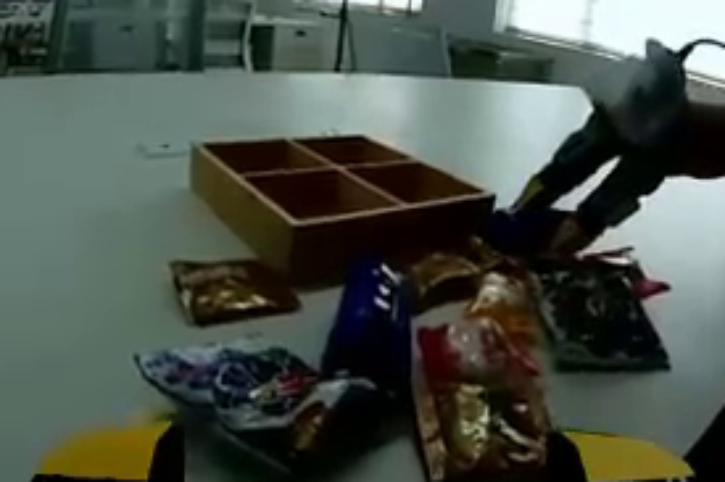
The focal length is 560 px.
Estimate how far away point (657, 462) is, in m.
0.08
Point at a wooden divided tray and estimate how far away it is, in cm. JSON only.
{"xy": [370, 193], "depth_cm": 45.6}
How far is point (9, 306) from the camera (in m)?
0.29
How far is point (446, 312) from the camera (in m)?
0.36
